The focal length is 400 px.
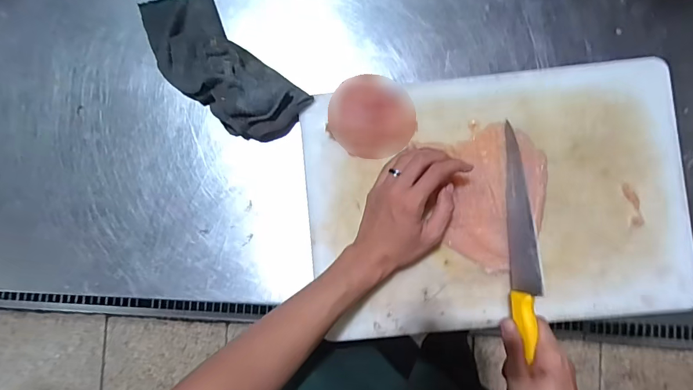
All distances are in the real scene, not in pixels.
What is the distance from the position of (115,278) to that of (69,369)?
115.5 centimetres

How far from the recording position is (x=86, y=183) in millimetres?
502

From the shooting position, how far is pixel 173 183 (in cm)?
50.0

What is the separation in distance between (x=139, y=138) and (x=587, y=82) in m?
0.555

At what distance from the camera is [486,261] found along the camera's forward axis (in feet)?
1.543

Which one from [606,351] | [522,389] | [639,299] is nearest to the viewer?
[522,389]

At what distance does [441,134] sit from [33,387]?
1.584 meters

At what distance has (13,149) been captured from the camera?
0.508 metres

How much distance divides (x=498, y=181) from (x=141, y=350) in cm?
132.4

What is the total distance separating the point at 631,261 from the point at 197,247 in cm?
52.0

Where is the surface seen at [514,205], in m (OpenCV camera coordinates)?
(0.191, 0.012, 0.455)

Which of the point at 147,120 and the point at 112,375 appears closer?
the point at 147,120

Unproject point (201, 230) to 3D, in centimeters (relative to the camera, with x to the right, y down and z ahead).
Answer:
(-17.9, 4.4, 49.5)

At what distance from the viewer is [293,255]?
1.674 ft

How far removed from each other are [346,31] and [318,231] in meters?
0.256

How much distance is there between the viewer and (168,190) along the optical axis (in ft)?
1.636

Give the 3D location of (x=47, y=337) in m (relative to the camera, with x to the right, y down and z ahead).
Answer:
(-0.987, 0.471, 1.319)

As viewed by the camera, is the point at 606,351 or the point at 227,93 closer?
the point at 227,93

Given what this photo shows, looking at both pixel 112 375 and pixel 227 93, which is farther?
pixel 112 375

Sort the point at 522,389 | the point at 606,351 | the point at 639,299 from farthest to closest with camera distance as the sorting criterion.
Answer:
the point at 606,351, the point at 639,299, the point at 522,389

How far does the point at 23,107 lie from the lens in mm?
513

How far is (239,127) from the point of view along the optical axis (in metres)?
0.476

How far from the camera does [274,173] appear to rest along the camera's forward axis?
0.511 m
